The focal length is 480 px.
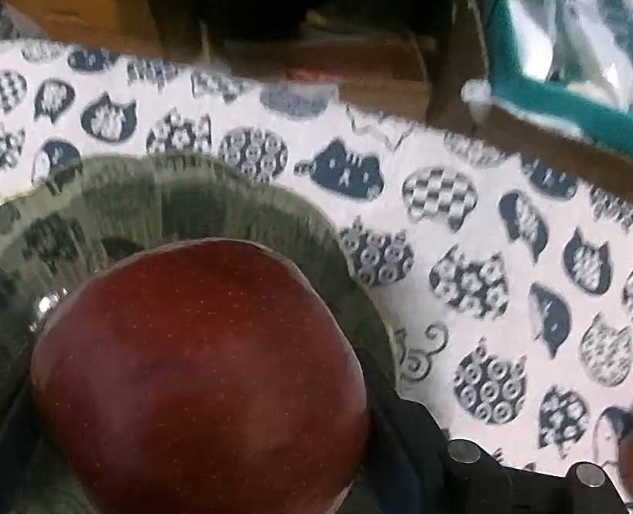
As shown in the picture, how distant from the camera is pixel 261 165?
25.6cm

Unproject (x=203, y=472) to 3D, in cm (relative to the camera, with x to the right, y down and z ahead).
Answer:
(-1.6, 3.4, 6.9)

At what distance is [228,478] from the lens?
2.75 inches

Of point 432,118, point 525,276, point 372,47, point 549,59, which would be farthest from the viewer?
point 372,47

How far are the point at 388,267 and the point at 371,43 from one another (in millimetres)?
501

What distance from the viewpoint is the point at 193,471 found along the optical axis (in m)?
0.069

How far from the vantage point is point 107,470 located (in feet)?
0.232

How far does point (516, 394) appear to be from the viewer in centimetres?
20.2

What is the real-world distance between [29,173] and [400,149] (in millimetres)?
231

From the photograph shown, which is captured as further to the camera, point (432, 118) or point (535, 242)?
point (432, 118)

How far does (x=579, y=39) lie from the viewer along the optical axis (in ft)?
1.190

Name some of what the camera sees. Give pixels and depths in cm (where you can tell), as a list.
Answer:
- teal box (627, 110)
- big dark red apple (207, 412): 6.9 cm

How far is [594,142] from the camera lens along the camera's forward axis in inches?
14.01

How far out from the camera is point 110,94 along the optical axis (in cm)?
27.3

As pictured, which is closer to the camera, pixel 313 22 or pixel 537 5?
pixel 537 5

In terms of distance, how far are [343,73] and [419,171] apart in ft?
1.396

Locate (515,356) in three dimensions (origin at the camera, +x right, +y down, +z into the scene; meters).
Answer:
(0.095, 0.045, 0.206)

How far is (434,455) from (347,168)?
0.618ft
